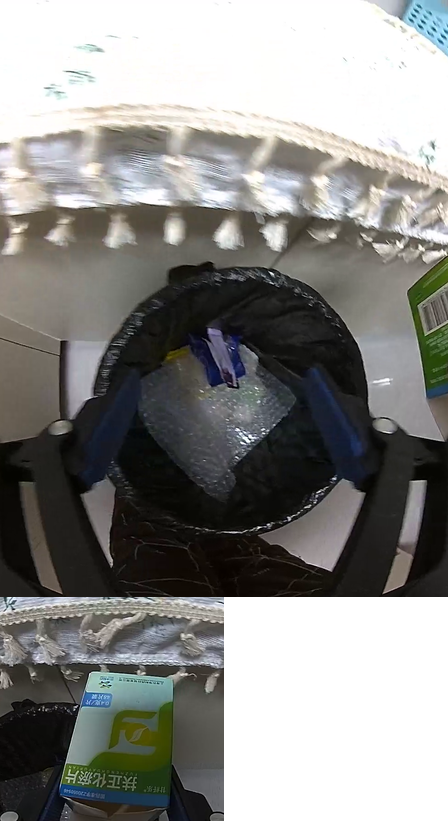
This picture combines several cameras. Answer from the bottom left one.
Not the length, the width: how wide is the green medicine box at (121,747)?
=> 4.7 cm
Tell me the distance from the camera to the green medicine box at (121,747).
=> 11.0 cm
